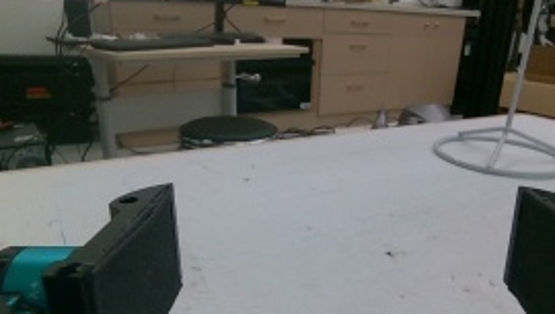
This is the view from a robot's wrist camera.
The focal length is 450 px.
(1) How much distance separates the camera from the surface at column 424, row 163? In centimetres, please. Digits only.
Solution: 47.1
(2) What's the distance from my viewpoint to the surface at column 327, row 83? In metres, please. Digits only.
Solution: 2.801
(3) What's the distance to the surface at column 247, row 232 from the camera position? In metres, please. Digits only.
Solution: 0.300
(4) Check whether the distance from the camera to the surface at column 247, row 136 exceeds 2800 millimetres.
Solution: No
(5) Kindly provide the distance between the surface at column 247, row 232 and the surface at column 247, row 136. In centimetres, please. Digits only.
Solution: 108.6
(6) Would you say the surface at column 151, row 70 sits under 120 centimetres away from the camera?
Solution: No
